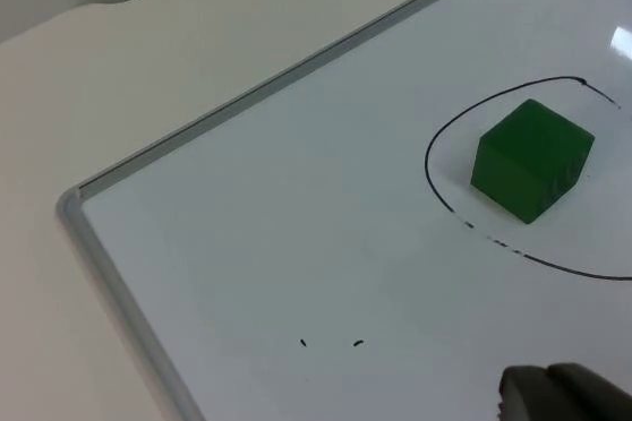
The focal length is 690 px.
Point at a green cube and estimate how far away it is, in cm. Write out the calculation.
Pixel: (531, 159)
Endpoints: (497, 202), (560, 115)
Span in pixels = √((560 - 497)² + (202 - 115)²) = 107 px
Real span ≈ 6.7 cm
Distance from the camera = focal length · real span / span in pixels = 690 · 6.7 / 107 = 43.2 cm
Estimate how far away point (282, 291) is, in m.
0.458
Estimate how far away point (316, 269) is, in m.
0.464
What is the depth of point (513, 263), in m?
0.447
